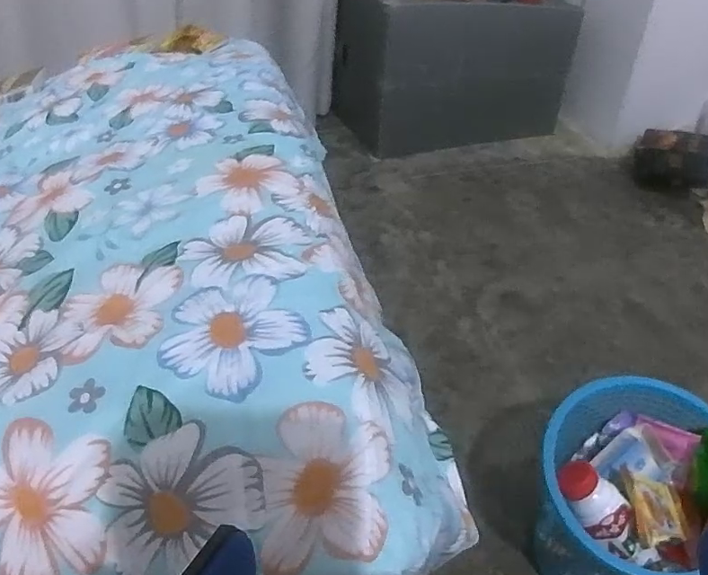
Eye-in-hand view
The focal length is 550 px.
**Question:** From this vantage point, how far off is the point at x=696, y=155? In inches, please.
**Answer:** Estimated at 45.7 in.

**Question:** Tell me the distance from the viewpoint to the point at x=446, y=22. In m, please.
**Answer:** Roughly 1.134 m from the viewpoint.

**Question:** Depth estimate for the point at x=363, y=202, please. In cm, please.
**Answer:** Estimated at 117.3 cm.

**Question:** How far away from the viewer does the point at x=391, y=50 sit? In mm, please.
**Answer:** Somewhere near 1147 mm.

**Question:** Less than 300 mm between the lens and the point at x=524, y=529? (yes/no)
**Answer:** no

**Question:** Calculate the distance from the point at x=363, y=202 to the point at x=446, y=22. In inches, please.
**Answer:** Roughly 18.1 in.

